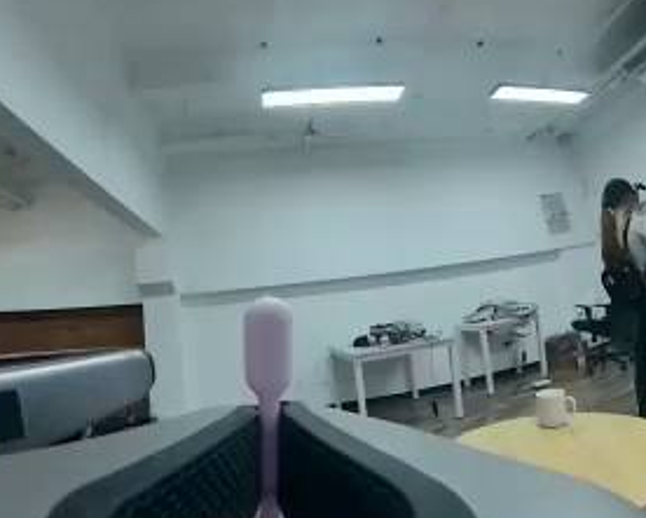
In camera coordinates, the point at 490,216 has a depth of 426 cm.
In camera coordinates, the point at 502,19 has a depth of 270 cm.
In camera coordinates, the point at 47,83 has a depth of 145 cm.
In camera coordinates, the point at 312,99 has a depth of 268 cm.
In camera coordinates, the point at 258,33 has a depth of 256 cm.
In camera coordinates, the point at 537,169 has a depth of 445 cm.
